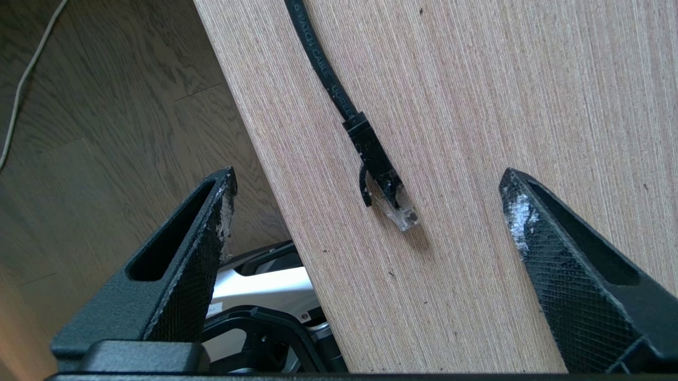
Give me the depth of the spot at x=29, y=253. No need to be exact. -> Roughly 86cm from the viewpoint.
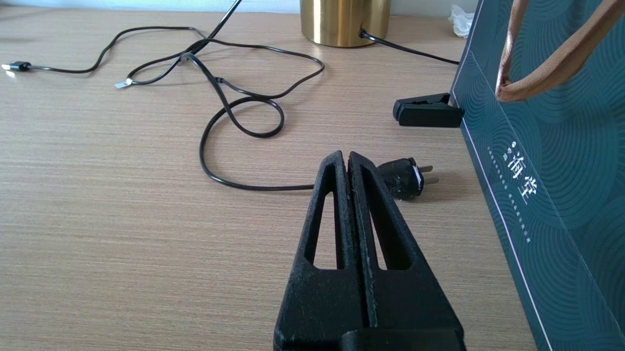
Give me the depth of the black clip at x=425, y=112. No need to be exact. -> Roughly 34cm from the viewpoint.
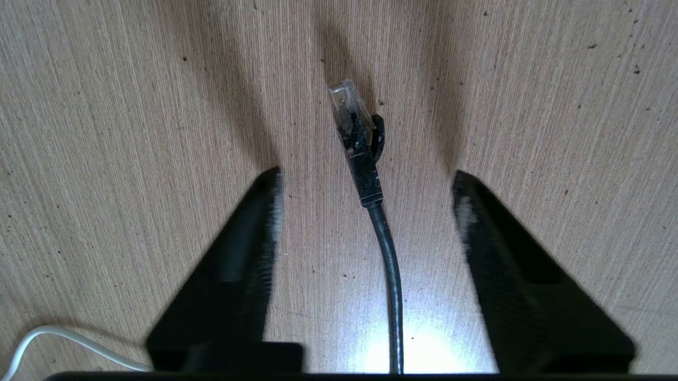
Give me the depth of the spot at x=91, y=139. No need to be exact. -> Roughly 11cm from the viewpoint.
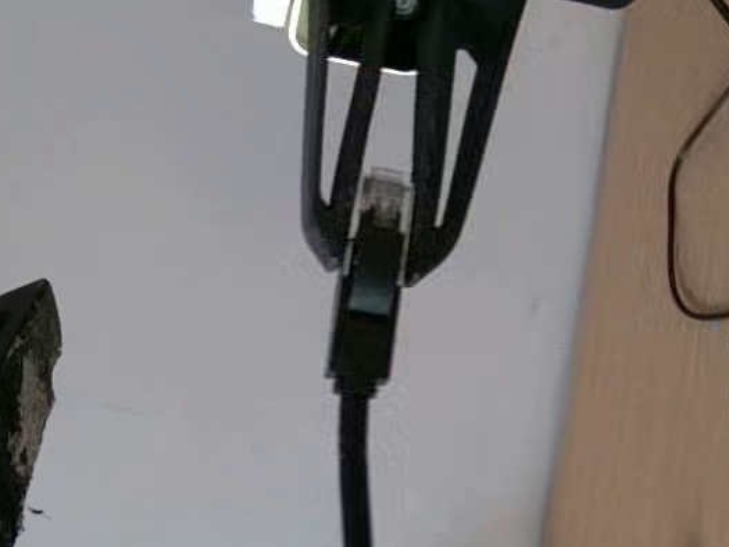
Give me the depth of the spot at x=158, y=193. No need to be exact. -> Roughly 48cm from the viewpoint.
